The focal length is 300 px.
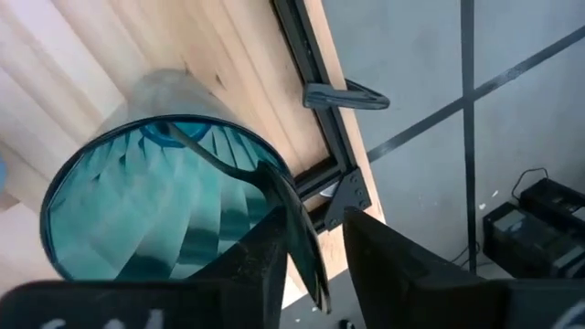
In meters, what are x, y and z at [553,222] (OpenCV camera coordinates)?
(1.877, 0.398, 2.097)

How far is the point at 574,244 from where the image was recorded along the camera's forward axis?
1973 mm

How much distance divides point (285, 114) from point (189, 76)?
0.305 ft

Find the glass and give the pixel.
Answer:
[137,210]

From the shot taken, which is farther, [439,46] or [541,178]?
[541,178]

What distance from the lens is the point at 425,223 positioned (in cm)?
196.7

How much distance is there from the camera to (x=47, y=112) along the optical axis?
0.215 meters

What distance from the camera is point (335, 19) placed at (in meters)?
1.127

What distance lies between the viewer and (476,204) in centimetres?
209.5

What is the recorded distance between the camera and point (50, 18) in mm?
193

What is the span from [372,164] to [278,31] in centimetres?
137.0

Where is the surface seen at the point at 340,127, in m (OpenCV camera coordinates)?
(0.049, -0.038, 0.291)

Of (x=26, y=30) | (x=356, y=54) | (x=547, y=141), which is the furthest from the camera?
(x=547, y=141)

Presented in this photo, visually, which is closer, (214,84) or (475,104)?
(214,84)

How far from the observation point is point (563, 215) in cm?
201.6

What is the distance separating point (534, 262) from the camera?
80.97 inches

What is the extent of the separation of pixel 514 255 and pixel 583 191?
0.991 metres

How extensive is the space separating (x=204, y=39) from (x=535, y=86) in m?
2.159
